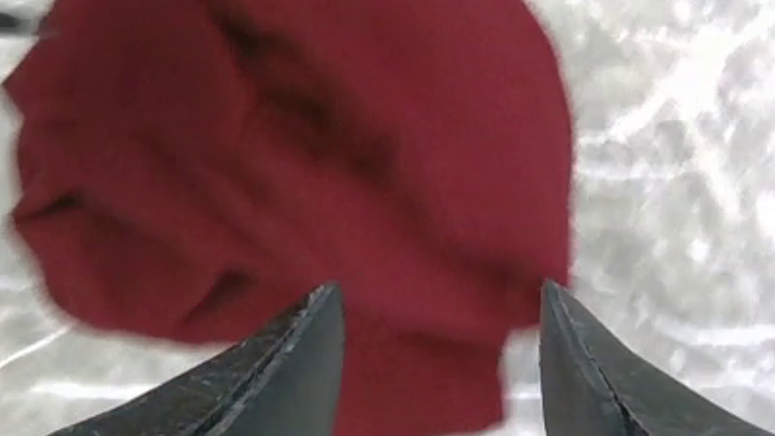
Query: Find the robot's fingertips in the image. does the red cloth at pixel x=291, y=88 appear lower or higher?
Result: higher
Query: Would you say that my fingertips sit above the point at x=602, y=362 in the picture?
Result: yes
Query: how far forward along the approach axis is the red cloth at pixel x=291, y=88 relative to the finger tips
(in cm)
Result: about 10.5 cm
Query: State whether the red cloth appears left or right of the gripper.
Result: left
